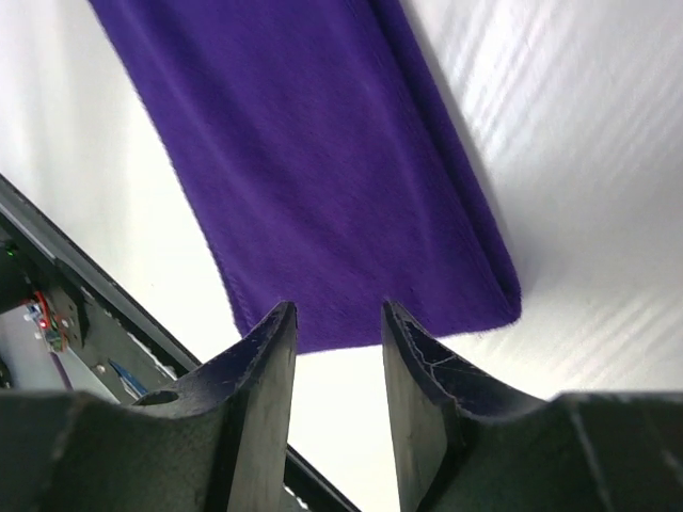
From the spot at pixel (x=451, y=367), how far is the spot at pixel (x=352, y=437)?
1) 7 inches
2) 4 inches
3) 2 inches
1)
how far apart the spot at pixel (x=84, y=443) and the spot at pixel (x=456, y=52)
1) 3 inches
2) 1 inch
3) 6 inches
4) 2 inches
3)
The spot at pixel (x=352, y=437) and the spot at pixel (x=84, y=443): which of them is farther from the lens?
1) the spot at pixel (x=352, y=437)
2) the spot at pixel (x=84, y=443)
1)
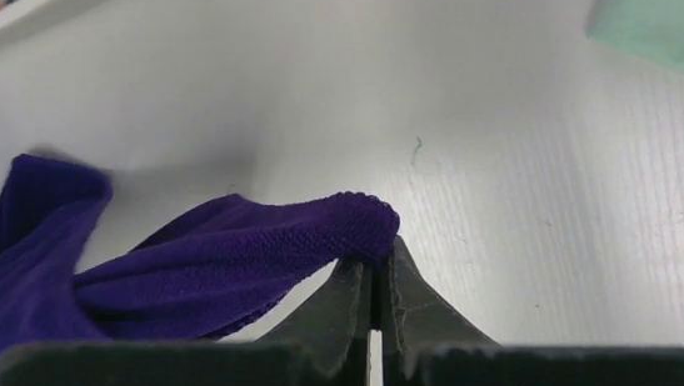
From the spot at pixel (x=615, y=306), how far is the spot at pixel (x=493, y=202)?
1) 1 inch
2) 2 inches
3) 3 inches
3)
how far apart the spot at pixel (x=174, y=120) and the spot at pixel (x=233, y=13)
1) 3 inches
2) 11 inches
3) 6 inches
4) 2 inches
1)
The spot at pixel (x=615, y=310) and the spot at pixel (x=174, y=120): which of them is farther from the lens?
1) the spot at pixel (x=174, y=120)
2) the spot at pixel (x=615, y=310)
1)
